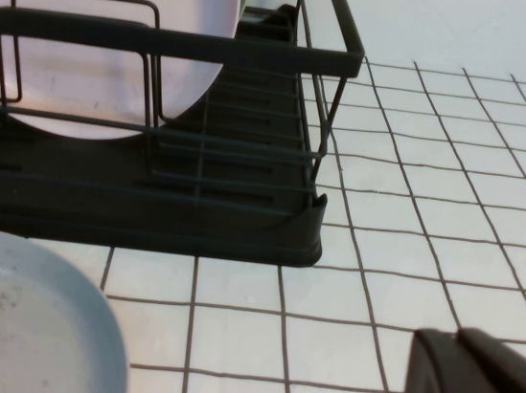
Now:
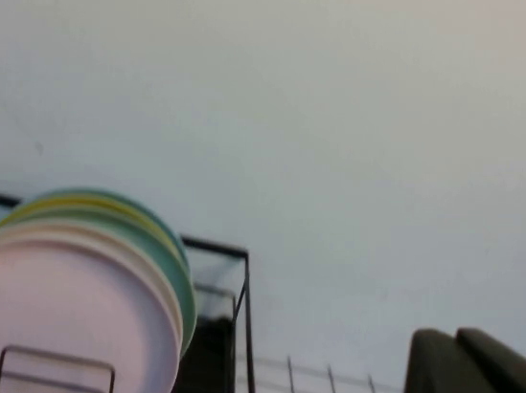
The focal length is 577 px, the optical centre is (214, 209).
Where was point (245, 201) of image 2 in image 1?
out of view
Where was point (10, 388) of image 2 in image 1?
[33, 59]
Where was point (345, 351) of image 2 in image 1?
[437, 37]
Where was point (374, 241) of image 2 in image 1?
out of view
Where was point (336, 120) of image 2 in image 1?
out of view
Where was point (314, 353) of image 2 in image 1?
[398, 43]
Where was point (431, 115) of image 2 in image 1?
out of view
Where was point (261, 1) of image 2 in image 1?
out of view
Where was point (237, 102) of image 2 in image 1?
out of view
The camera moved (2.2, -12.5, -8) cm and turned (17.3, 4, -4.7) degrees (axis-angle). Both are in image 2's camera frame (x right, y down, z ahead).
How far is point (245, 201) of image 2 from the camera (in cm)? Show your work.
In image 1: out of view, so can't triangulate
Estimated depth ≈ 52.8 cm
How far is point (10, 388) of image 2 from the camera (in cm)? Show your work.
In image 1: (33, 59)
Lens distortion: small
Corrected for the turn = (33, 59) rotated by (-17.3, -4, 4.7) degrees = (1, 219)
Parallax in y = 219 − 388 = -169 px
Pixels from centre = 219 − 209 = 10 px
Depth = (focal length × move down − pixels from centre × move ahead) / parallax = (577 × (-12.5) − 10 × (-8)) / (-169) = (-7212.5 − (-80)) / (-169) = -7132.5 / (-169) = 42.2 cm
